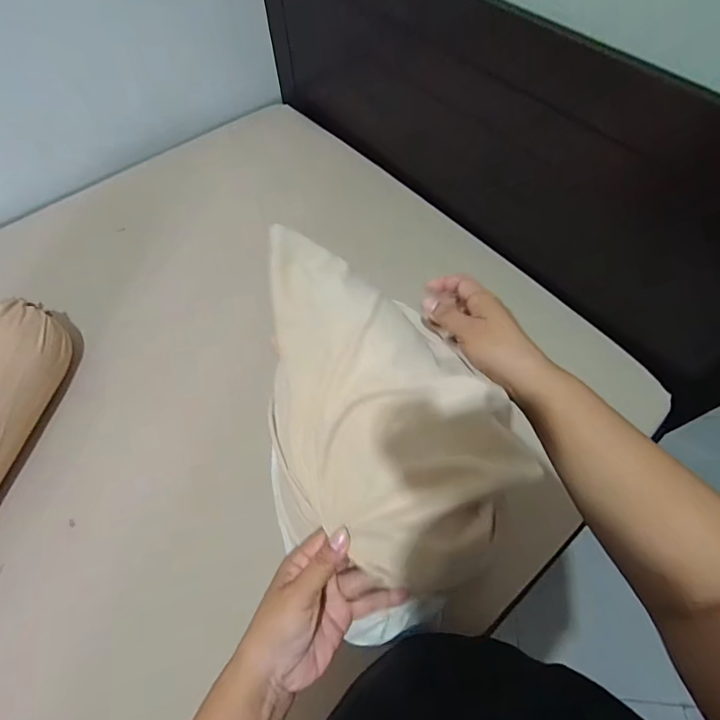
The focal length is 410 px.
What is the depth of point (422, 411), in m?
0.32
